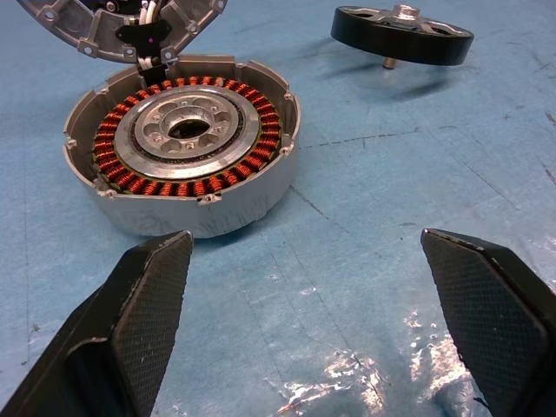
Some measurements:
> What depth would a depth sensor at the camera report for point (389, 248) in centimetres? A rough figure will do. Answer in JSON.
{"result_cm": 14}
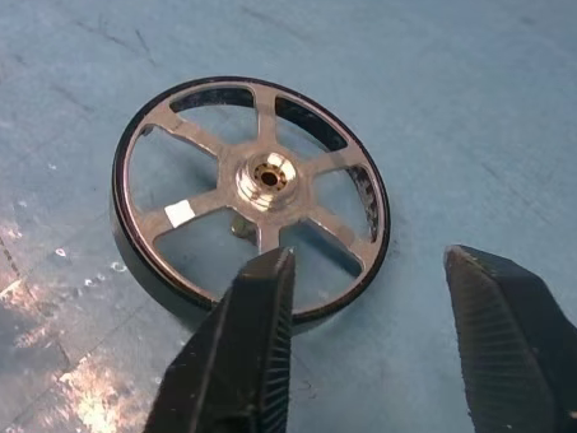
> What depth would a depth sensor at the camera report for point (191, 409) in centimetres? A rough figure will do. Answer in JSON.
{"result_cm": 6}
